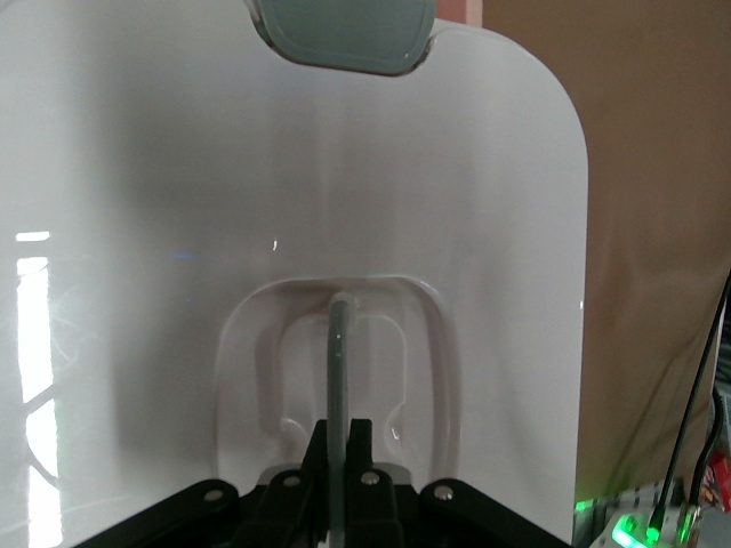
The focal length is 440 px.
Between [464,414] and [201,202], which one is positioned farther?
[464,414]

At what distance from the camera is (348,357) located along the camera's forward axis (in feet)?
0.646

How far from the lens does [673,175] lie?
547 millimetres

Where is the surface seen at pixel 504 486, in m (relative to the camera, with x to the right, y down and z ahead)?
(0.070, 0.108, 0.229)

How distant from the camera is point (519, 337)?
228mm

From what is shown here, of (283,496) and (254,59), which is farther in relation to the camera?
(254,59)

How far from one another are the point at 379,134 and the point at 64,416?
166 millimetres

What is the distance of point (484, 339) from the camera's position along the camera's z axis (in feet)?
0.731

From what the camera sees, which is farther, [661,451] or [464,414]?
[661,451]

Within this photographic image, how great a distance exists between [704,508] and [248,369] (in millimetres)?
780

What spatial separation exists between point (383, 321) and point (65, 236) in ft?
0.421

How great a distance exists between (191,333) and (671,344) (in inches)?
25.08

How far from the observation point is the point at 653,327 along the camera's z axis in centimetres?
57.6

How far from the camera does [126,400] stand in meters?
0.169

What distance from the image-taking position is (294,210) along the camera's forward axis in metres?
0.189

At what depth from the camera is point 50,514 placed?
0.498 ft

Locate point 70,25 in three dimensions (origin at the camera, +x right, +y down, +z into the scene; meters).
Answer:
(-0.101, -0.085, 0.148)
